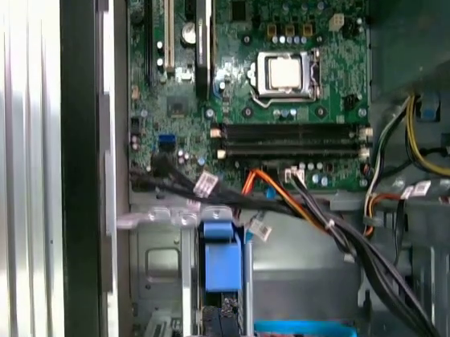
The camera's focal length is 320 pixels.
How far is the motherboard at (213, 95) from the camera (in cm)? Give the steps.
Physical size ≈ 24.3 cm
Endpoints: (130, 95), (367, 95)
Size in pixels = 367 - 130 = 237 px
Distance from the camera = focal length * physical size / size in pixels = 320 * 24.3 / 237 = 32.8 cm
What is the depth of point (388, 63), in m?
0.307
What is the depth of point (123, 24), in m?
0.307
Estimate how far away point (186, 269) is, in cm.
18.6
